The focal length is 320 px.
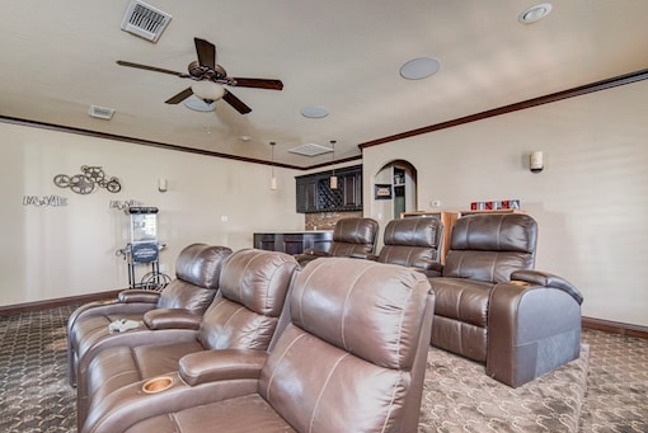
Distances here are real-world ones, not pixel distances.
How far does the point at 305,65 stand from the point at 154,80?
1577 mm

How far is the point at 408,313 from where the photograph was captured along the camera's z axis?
978mm

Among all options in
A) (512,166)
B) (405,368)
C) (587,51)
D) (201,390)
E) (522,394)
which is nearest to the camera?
(405,368)

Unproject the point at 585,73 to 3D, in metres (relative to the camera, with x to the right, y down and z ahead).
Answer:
(2.62, -1.44, 3.44)

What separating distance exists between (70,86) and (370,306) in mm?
4088

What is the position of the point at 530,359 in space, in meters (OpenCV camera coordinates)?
(1.40, 0.98, 2.20)

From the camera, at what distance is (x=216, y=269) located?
89.2 inches

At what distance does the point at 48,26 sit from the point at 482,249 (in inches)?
158

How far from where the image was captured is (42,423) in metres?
1.77

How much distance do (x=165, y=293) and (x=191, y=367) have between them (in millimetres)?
1490

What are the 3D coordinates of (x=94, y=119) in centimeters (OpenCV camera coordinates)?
(-317, -132, 443)

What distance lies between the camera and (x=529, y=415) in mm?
1828

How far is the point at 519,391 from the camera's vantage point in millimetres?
2089

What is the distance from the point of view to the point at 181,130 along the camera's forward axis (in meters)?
4.96

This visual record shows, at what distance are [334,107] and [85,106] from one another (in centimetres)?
307

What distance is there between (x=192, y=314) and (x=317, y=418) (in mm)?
1353

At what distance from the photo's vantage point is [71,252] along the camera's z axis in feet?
15.2

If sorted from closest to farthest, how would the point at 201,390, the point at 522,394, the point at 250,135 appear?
the point at 201,390 < the point at 522,394 < the point at 250,135

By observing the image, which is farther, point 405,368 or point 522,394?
point 522,394

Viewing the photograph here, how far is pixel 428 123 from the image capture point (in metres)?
4.95

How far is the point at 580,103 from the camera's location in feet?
12.5

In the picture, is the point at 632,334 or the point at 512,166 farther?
the point at 512,166

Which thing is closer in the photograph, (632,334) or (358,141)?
(632,334)
